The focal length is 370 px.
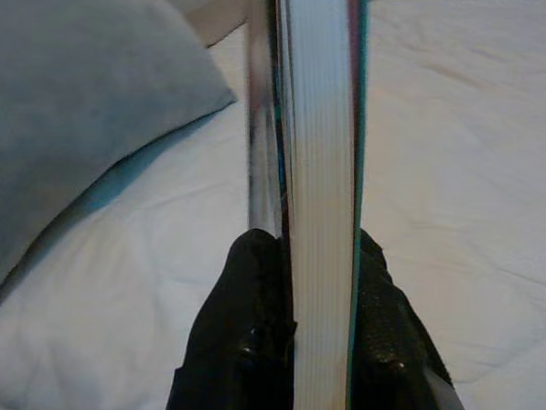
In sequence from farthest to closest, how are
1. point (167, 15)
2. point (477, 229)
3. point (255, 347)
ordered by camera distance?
point (167, 15) → point (477, 229) → point (255, 347)

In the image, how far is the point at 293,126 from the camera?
0.061 meters

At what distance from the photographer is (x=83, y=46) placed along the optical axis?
340 mm

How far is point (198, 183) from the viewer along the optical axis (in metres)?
0.395

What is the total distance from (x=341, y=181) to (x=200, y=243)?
0.282m

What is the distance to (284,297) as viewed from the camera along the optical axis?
0.219 ft

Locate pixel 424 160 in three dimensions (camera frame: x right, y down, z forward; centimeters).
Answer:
(17.6, -5.1, 43.0)

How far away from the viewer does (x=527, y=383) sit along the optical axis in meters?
0.247

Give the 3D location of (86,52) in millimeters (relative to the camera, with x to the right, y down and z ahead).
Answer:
(-175, -143, 340)

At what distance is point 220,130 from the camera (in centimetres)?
48.6

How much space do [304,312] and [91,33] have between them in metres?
0.388

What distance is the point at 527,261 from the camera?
315mm

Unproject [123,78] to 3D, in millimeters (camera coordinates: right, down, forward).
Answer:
(-150, -126, 364)

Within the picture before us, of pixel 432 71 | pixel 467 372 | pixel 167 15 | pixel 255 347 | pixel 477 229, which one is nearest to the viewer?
pixel 255 347

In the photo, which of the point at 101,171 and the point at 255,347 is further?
the point at 101,171

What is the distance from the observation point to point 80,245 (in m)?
0.334

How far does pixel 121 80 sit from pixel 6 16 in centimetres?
10.0

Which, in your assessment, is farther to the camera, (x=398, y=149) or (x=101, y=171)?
(x=398, y=149)

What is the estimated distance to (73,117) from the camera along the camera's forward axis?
31.9cm

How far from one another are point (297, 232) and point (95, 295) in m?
0.288

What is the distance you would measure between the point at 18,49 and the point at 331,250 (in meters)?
0.355

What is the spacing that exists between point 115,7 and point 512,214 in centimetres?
45.5

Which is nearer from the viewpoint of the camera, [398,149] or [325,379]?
[325,379]
